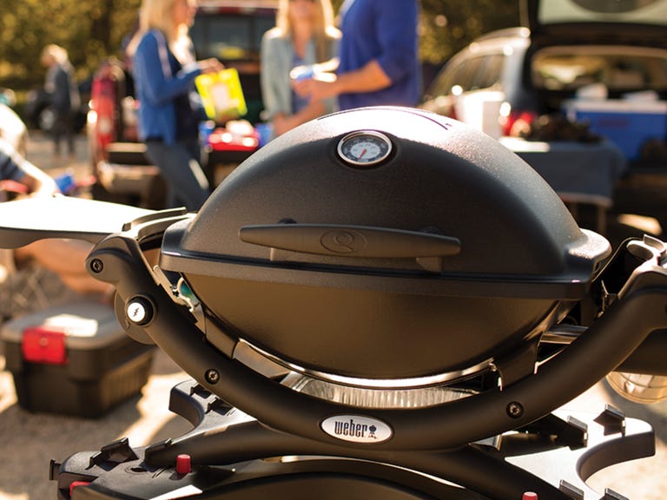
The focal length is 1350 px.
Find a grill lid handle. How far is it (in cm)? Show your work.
Position in the image: (352, 240)
Edges: (239, 234), (459, 246)
Span in pixels = sqrt((459 - 239)**2 + (246 - 234)**2) = 220 px
True span ~ 26.8 cm
Distance from the camera = focal length * true span / span in pixels = 1350 * 26.8 / 220 = 164.5 cm
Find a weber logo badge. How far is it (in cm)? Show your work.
Position in the image: (357, 429)
Edges: (321, 424), (392, 433)
Span in pixels = sqrt((392 - 321)**2 + (433 - 424)**2) = 72 px
True span ~ 9.1 cm
Distance from the camera = focal length * true span / span in pixels = 1350 * 9.1 / 72 = 170.6 cm
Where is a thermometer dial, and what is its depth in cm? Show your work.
Position in the image: (364, 148)
Edges: (338, 149), (391, 146)
Span in pixels = sqrt((391 - 338)**2 + (149 - 146)**2) = 53 px
True span ~ 6.5 cm
Distance from the camera = focal length * true span / span in pixels = 1350 * 6.5 / 53 = 165.6 cm
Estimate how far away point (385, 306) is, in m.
1.654
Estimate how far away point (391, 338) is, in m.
1.670
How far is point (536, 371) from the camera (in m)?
1.686
